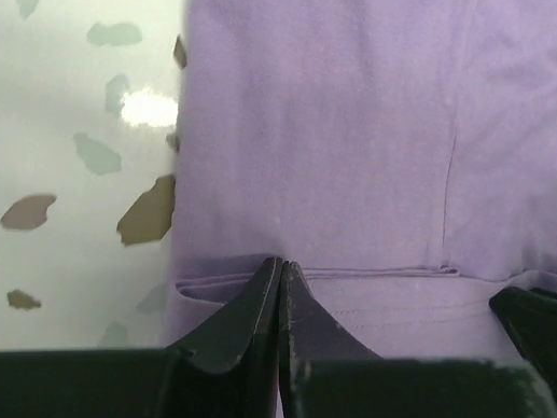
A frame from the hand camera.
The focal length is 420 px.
Q: Which has the larger depth value, pixel x=440, y=208 or pixel x=77, y=217?
A: Pixel x=440, y=208.
Q: Find the real distance, not the image one, between pixel x=440, y=208 and pixel x=249, y=67. Report lengths in cm. Roughly is fine. Spell it out.
A: Ten centimetres.
Q: Which is nearer in depth, pixel x=30, y=195 or pixel x=441, y=21?
A: Pixel x=30, y=195.
Q: Quick sanity check: pixel x=249, y=67 more than 7 centimetres out from the camera? Answer yes or no.
A: Yes.
